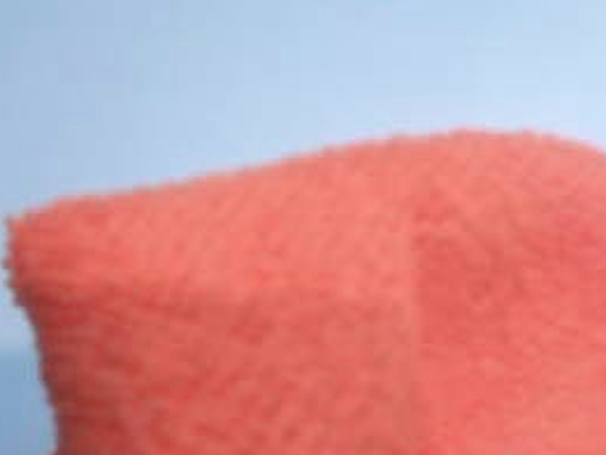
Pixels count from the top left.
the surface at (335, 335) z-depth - 8.0 cm
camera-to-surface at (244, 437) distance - 7.5 cm
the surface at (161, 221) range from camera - 8.3 cm
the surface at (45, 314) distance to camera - 8.1 cm
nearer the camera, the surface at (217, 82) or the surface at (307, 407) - the surface at (307, 407)
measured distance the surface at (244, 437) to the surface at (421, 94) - 8.3 cm
